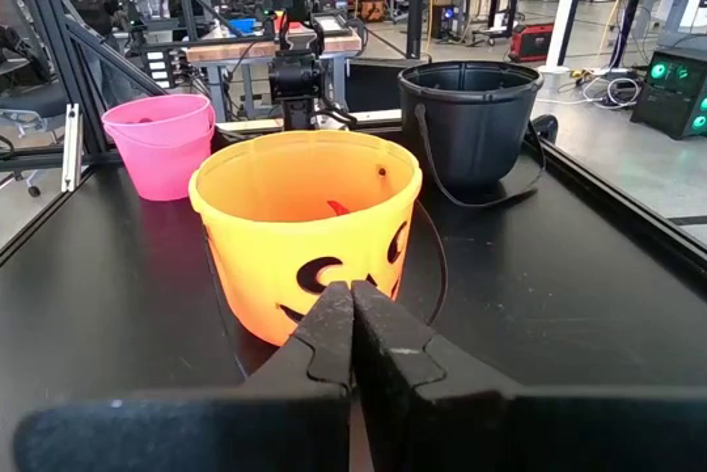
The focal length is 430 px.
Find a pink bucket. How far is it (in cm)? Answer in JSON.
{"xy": [173, 123], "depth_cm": 53.7}
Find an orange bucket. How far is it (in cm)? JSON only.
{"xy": [304, 194], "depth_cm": 41.0}
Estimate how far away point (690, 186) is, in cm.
221.6
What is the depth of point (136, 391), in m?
0.32
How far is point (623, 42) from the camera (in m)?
3.56
